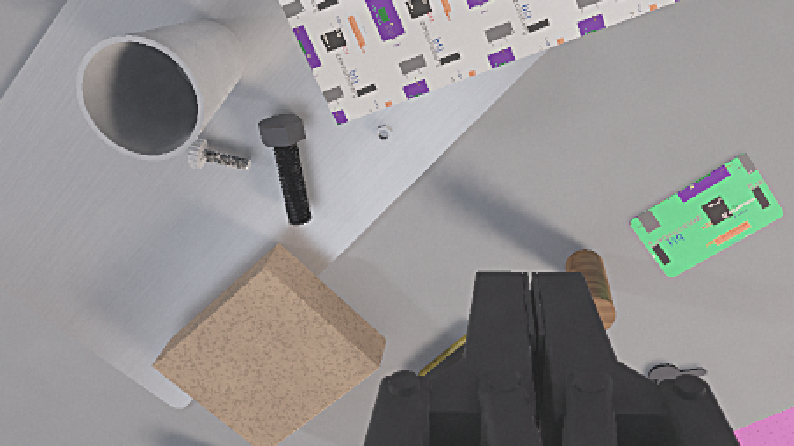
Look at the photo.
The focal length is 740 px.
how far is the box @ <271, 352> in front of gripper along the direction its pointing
about 29.3 cm

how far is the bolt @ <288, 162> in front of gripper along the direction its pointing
about 30.4 cm

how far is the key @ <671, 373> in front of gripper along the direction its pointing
about 31.9 cm

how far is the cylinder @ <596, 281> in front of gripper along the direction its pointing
about 28.0 cm

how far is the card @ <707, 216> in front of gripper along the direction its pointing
about 31.8 cm

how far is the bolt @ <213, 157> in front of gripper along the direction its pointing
about 31.3 cm

